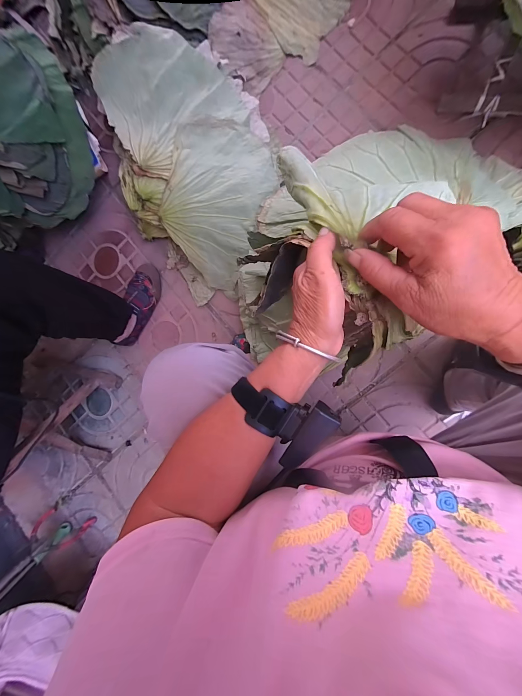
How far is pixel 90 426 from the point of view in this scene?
847 mm

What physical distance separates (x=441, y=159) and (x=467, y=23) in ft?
1.302

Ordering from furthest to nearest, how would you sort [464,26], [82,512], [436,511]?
[82,512] → [464,26] → [436,511]

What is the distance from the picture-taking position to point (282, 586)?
159 millimetres

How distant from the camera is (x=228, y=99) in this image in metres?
0.667

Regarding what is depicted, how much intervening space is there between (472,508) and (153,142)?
0.891m

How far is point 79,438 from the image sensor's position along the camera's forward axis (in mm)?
846

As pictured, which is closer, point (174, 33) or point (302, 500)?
point (302, 500)

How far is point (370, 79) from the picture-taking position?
0.665m

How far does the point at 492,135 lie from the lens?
62.0 centimetres

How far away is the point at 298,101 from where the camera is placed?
697 millimetres

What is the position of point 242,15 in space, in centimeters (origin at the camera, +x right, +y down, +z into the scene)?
(-4.7, -83.7, 65.4)

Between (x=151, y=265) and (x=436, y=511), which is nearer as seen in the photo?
(x=436, y=511)

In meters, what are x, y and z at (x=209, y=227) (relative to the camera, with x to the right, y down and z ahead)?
(-0.131, -0.306, 0.661)

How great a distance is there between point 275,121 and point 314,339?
778 mm

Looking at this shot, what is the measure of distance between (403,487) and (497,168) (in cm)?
75.1

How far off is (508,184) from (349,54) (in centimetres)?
51.9

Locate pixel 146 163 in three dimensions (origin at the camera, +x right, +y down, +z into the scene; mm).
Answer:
(-283, -453, 639)

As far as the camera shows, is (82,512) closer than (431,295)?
No

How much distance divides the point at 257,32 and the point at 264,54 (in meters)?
0.043

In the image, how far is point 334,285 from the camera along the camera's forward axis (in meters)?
0.220

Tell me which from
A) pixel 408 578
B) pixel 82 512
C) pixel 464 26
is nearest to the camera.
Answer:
pixel 408 578

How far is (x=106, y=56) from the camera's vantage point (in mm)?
624
